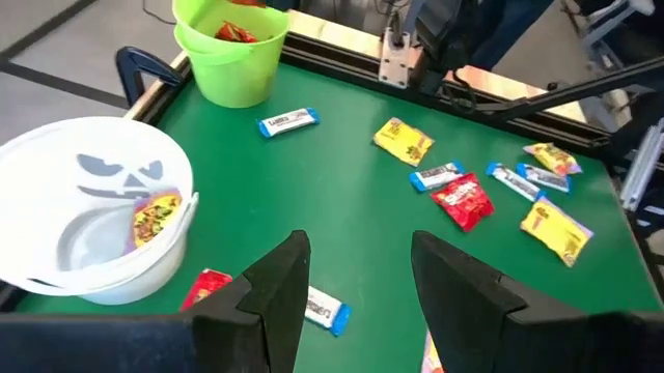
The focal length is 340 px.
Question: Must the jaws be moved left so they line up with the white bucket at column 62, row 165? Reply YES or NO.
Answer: YES

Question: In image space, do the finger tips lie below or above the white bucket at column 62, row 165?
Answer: below

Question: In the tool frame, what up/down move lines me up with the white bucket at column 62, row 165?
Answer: down: 2.5cm

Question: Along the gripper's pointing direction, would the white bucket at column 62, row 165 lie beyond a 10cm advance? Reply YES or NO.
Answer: YES

